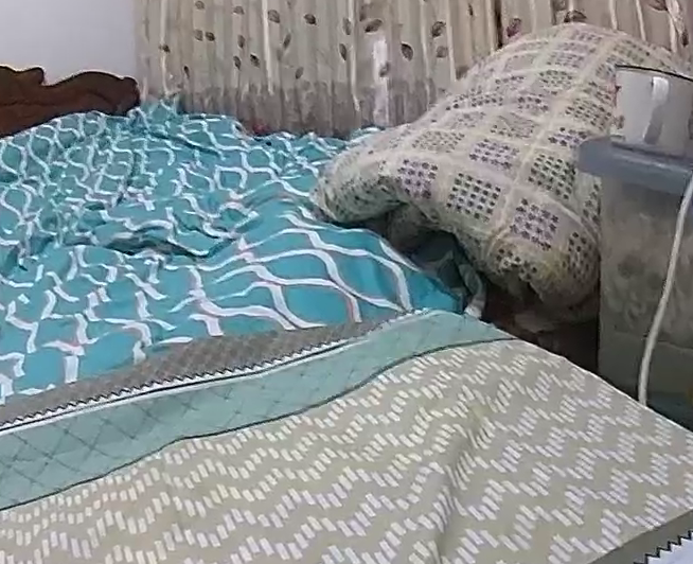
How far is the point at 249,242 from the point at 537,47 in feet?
1.851

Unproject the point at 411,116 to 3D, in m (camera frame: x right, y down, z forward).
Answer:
(0.162, -0.442, 1.676)

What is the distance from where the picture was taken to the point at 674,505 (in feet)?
1.203

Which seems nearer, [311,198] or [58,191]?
[311,198]

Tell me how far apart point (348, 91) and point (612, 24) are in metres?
0.759

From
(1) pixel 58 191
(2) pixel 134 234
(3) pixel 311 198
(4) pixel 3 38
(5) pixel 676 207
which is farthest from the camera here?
(4) pixel 3 38

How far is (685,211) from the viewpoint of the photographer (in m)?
0.546

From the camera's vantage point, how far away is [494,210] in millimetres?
736

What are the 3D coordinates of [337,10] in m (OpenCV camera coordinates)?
(-0.035, -0.749, 1.671)

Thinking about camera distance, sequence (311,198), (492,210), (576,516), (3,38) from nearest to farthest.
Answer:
(576,516) < (492,210) < (311,198) < (3,38)

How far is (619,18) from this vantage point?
3.921ft

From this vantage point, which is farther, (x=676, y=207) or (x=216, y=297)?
(x=216, y=297)

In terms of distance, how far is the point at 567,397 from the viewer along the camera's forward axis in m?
0.515

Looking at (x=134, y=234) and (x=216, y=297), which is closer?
(x=216, y=297)

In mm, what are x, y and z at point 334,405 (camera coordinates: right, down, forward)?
(-10, 103, 537)

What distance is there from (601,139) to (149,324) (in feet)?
1.791

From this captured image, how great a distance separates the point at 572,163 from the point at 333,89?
1150 mm

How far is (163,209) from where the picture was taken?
4.196 ft

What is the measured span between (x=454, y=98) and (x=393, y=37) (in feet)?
2.326

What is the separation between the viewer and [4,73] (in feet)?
6.584

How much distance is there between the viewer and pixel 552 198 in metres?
0.735

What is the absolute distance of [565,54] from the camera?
0.945 m

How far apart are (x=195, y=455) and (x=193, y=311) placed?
30.2 centimetres
